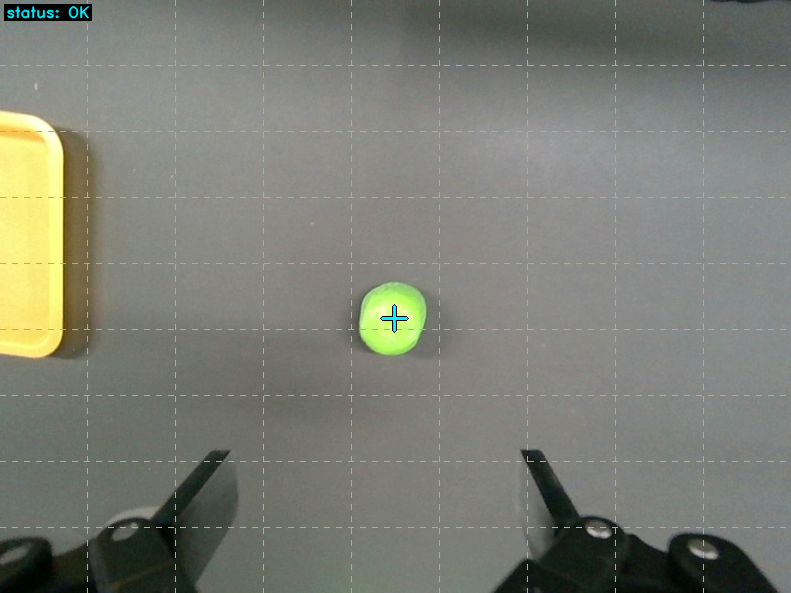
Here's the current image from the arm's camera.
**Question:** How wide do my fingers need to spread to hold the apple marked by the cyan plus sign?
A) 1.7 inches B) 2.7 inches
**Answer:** B

